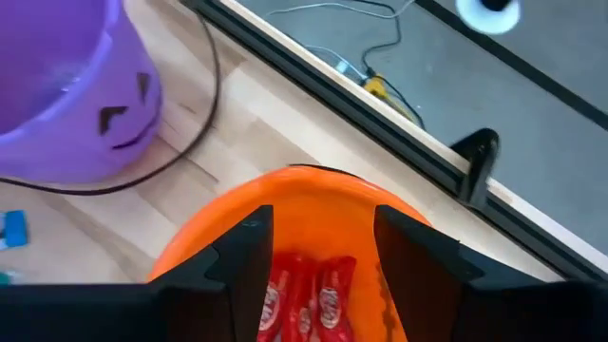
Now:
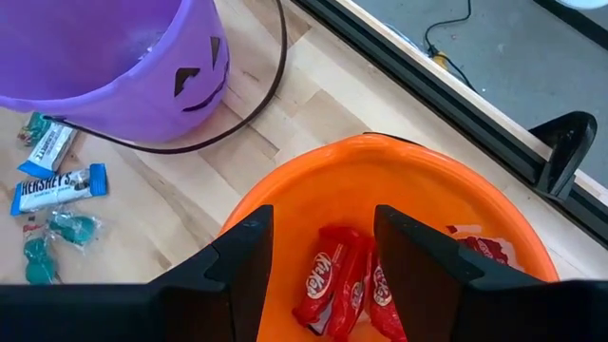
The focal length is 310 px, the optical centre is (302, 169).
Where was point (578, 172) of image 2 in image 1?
[492, 181]
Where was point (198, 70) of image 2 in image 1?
[125, 108]
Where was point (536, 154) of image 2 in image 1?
[455, 168]
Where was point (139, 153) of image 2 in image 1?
[67, 197]
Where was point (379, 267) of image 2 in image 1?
[325, 289]
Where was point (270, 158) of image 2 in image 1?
[209, 189]
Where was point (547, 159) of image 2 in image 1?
[465, 171]
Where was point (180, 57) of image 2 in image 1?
[102, 96]
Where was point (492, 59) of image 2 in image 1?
[423, 79]
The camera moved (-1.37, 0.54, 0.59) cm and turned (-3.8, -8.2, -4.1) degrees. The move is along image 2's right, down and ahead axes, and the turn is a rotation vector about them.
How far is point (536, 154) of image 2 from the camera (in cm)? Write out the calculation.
In image 1: (455, 168)
Lens distortion: small
With the camera's turn undone = (455, 168) rotated by (3.8, 8.2, 4.1) degrees = (515, 160)
Parallax in x = 515 - 536 = -21 px
Pixels from centre = 515 - 302 = 213 px
Depth = (focal length · move right - pixels from centre · move ahead) / parallax = (310 · (-1.37) - 213 · 0.59) / (-21) = (-424.7 - 125.67) / (-21) = -550.37 / (-21) = 26.2 cm
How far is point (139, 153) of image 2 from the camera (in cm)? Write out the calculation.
In image 1: (67, 197)
Lens distortion: small
With the camera's turn undone = (67, 197) rotated by (3.8, 8.2, 4.1) degrees = (130, 161)
Parallax in x = 130 - 139 = -9 px, too small to triangulate
Depth ≈ 30.8 cm
